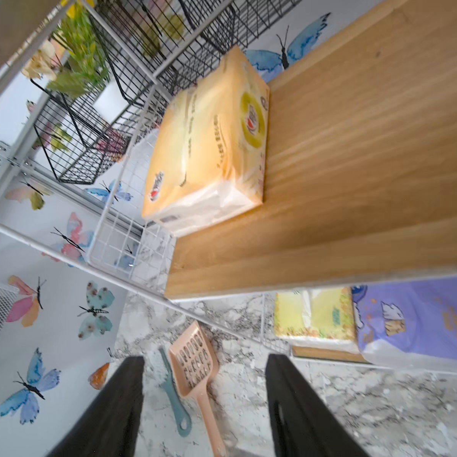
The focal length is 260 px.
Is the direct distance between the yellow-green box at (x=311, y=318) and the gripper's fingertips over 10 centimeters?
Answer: yes
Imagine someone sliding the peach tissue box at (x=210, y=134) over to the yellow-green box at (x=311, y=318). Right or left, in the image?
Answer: right
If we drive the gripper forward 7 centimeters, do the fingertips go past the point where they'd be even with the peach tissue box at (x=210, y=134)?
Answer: no
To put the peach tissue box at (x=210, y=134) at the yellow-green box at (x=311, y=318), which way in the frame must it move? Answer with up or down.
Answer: down
